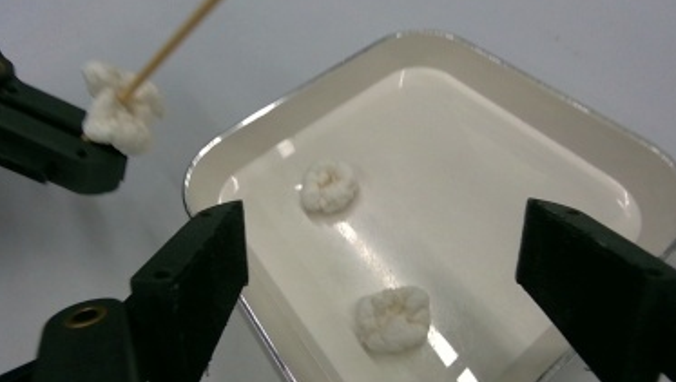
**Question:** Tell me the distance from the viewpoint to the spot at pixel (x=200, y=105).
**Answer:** 222 millimeters

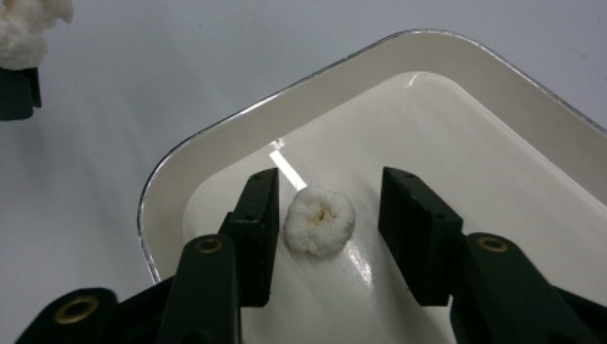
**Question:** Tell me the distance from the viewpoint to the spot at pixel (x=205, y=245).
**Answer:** 64 millimeters

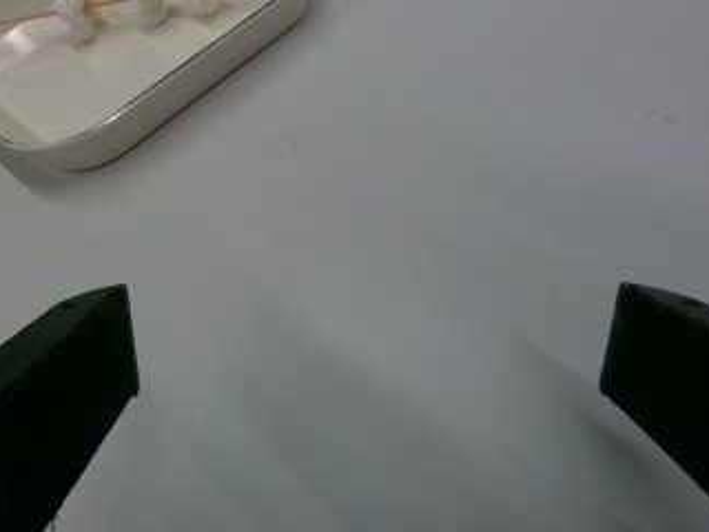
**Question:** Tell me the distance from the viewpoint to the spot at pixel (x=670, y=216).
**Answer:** 133 millimeters

